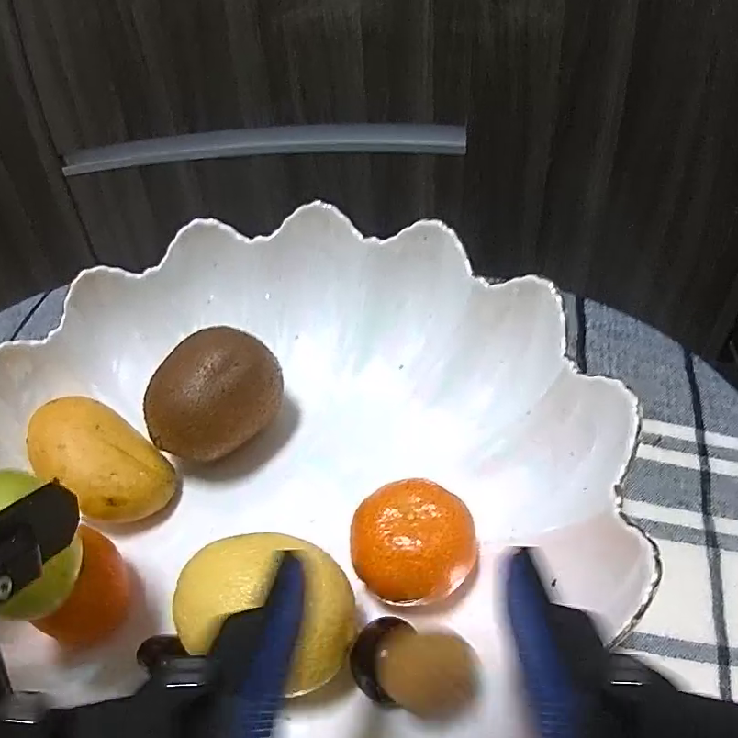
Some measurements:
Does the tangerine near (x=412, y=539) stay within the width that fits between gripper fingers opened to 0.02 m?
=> no
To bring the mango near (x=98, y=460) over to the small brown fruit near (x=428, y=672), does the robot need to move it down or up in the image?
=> down
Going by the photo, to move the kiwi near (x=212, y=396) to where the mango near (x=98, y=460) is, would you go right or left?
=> left
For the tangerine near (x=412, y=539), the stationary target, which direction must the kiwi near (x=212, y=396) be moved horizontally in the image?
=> right
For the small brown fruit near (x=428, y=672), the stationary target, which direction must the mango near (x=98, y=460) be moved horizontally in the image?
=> right
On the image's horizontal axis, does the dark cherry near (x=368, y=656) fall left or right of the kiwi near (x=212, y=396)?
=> right
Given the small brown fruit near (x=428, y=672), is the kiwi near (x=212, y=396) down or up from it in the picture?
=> up
